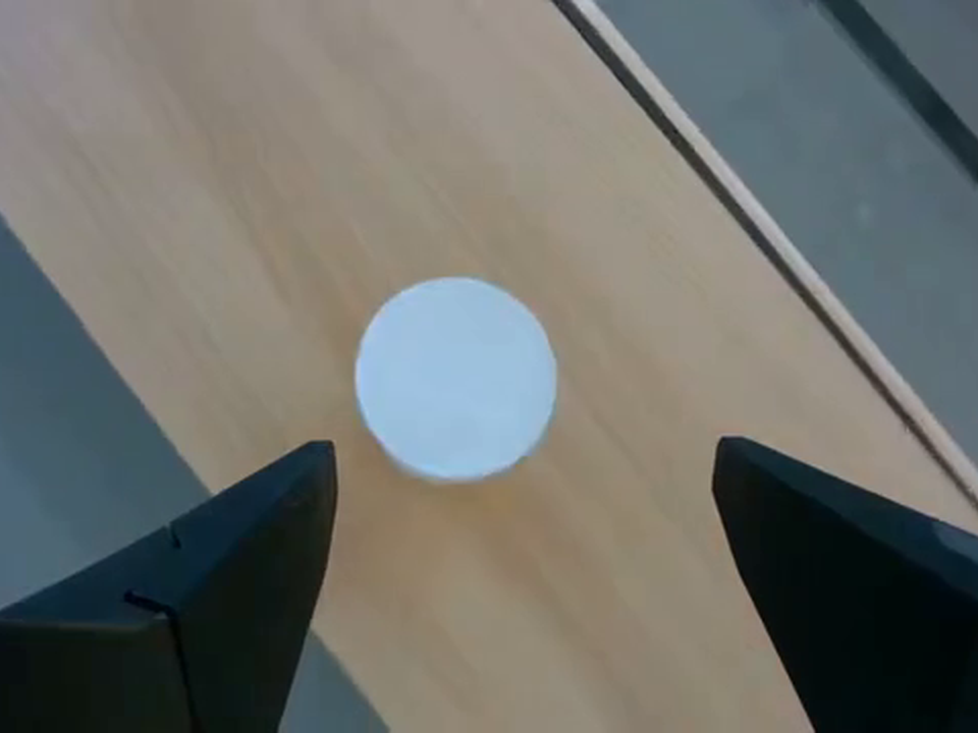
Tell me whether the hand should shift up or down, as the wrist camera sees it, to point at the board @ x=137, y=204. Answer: up
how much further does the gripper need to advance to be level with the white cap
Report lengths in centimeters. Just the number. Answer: 3.8
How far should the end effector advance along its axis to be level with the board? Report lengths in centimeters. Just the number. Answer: 11.7
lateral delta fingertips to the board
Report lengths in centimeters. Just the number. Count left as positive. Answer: +11.8
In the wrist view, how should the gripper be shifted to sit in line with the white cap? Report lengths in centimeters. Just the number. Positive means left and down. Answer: +1.6, -0.1
